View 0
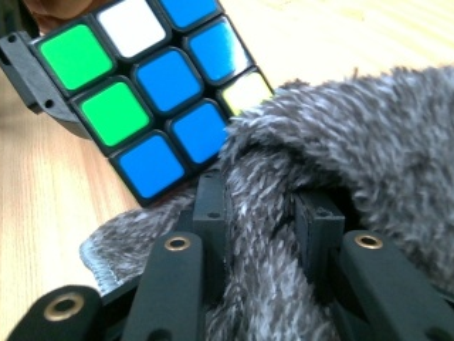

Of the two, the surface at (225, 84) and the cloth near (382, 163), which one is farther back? the surface at (225, 84)
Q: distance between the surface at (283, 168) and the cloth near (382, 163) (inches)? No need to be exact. about 1 inch
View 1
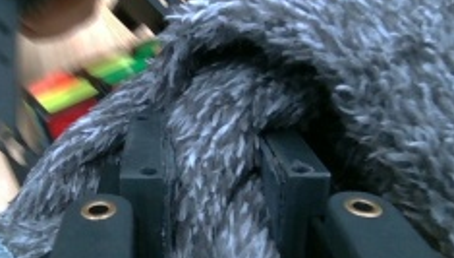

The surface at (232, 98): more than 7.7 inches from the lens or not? no
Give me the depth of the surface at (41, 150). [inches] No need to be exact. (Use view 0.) about 10 inches
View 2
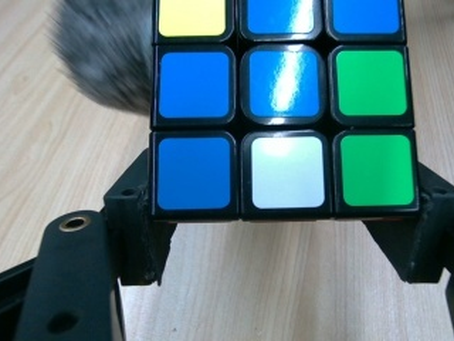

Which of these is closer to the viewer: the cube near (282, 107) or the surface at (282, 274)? the cube near (282, 107)
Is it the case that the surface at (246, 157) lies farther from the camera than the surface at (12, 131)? no
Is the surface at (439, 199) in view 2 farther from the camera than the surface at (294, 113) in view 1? no
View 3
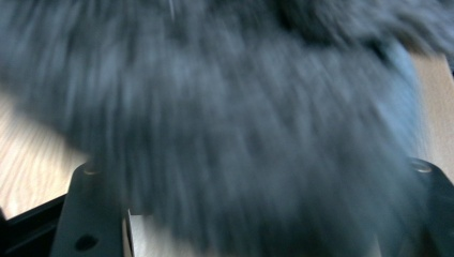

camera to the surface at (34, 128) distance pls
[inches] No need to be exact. about 7 inches
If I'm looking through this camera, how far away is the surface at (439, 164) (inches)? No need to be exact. about 5 inches
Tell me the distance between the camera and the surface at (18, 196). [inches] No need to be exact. about 6 inches
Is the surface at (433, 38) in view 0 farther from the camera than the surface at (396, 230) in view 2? yes
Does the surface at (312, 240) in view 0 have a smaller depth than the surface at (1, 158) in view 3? yes
